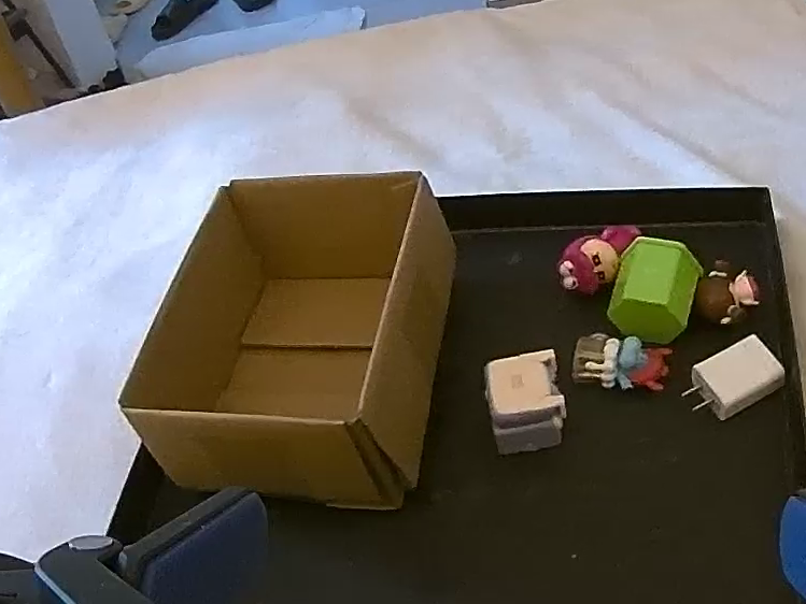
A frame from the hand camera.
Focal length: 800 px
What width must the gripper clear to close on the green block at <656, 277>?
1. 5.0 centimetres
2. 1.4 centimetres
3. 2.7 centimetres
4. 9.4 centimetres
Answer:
1. 5.0 centimetres
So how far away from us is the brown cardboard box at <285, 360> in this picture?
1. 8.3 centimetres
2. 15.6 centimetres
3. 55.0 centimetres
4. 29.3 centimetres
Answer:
3. 55.0 centimetres
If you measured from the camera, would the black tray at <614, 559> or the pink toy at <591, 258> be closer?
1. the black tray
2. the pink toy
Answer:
1. the black tray
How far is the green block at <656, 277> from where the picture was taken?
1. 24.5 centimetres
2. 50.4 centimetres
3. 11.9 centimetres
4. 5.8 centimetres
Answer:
2. 50.4 centimetres
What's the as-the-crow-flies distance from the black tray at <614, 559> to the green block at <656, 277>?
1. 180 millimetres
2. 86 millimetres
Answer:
1. 180 millimetres
